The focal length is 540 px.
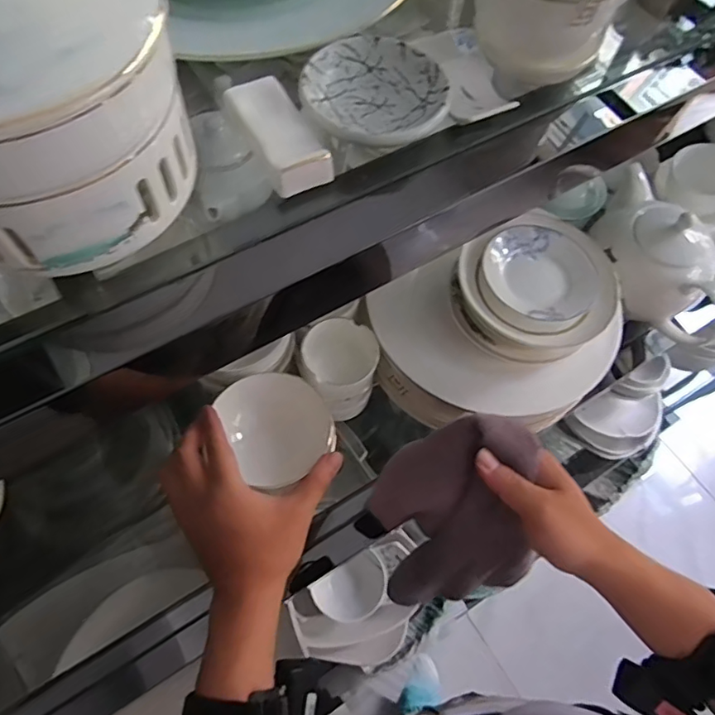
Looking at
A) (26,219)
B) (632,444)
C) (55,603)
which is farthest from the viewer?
(632,444)

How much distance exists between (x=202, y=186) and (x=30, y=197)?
1.400 feet

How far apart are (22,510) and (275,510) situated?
0.548 meters

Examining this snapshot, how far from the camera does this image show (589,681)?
1394 millimetres

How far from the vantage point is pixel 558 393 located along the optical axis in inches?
26.90

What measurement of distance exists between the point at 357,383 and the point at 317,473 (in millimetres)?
127

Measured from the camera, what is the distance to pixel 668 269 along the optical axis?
60.5 cm

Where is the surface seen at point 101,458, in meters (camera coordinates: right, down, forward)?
(-0.380, 0.151, 0.797)

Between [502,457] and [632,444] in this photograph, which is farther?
[632,444]

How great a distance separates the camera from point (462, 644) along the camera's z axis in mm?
1373

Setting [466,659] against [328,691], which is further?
[466,659]

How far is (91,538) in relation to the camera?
0.855 m

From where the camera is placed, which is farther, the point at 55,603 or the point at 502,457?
the point at 55,603

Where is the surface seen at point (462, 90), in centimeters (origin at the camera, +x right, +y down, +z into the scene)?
(6.4, -16.3, 33.3)

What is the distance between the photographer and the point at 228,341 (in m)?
0.845

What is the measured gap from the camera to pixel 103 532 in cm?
86.7

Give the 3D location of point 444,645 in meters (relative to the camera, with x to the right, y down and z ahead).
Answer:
(0.223, 0.737, 1.374)

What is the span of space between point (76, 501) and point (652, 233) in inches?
33.80

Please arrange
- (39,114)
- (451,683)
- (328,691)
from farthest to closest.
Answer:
(451,683) → (328,691) → (39,114)

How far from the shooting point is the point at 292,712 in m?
0.414

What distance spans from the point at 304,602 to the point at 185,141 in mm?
671

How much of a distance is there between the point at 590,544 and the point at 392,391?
25.5 centimetres

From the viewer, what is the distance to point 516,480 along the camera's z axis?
407 mm
